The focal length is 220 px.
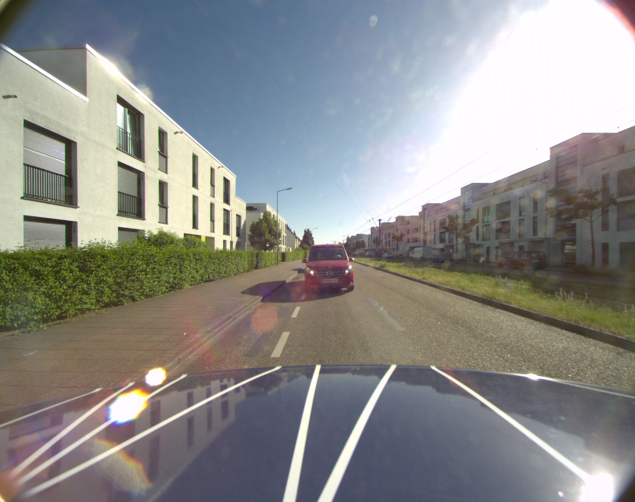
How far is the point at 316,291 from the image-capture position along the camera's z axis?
794 cm

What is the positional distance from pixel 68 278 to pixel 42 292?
46 cm

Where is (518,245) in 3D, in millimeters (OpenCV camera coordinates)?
(25924, -1015, 28858)

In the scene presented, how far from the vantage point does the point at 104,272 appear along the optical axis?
539 cm

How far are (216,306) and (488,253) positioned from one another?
40.3 meters

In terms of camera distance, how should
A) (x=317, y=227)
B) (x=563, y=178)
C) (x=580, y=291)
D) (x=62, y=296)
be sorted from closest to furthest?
(x=62, y=296), (x=580, y=291), (x=563, y=178), (x=317, y=227)

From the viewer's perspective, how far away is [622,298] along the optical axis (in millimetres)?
7260

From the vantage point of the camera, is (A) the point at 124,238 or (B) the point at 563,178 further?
(B) the point at 563,178

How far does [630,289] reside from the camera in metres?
9.25

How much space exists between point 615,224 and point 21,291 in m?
34.9

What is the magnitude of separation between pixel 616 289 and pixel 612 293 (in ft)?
6.82

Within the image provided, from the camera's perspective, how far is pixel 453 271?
16.8 meters

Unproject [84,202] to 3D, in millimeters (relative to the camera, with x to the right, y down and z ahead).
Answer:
(-8705, -1899, 8291)

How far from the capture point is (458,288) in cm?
797

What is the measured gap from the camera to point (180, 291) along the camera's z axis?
8.31 metres

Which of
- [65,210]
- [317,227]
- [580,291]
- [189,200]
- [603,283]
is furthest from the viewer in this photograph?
[317,227]

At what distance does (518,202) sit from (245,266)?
3471cm

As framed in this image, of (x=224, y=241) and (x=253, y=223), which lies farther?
(x=253, y=223)

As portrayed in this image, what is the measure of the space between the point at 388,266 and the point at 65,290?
16.9 meters

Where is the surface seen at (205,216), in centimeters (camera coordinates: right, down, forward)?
(-850, -278, 1669)

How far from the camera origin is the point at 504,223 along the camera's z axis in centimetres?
3104

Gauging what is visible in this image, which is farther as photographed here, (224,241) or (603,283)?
(224,241)

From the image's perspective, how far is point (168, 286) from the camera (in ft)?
25.2
